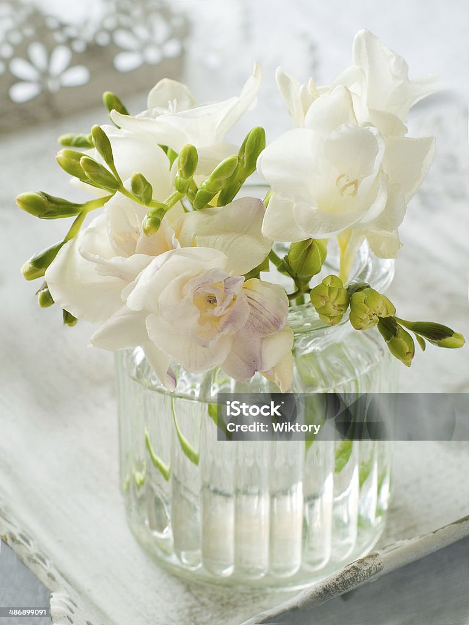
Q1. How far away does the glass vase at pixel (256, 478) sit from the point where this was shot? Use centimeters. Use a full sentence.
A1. The glass vase at pixel (256, 478) appears at a camera distance of 44.3 cm.

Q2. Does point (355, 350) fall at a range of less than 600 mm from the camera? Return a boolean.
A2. true

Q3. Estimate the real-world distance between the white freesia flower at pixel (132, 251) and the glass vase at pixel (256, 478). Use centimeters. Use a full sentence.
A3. Measured in 3D, the distance from the white freesia flower at pixel (132, 251) to the glass vase at pixel (256, 478) is 11.4 cm.

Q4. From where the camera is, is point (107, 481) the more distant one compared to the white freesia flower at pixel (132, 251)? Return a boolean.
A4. true

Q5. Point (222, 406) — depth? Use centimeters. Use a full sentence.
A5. From where the picture was taken, point (222, 406) is about 43.1 cm away.

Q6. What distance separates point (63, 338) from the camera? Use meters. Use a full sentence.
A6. Point (63, 338) appears at a camera distance of 0.589 m.

